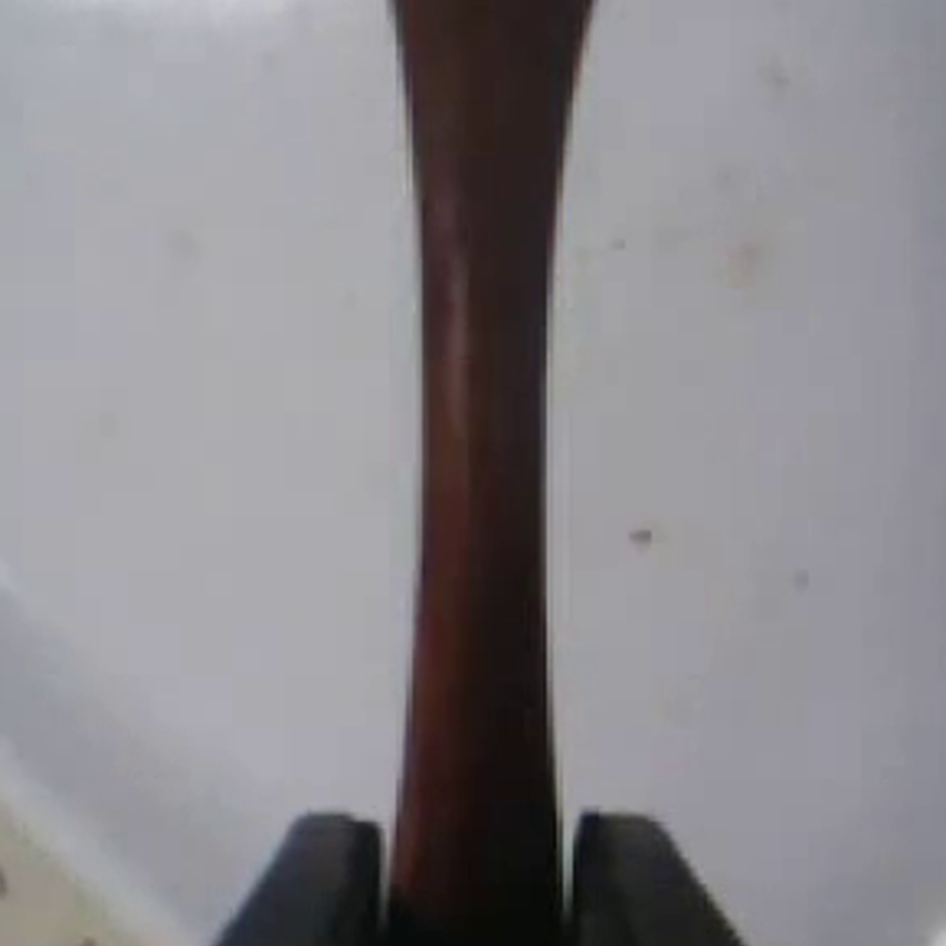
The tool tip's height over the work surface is 42 mm.
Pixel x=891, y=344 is 0 mm above the work surface.
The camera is 139 mm above the work surface.
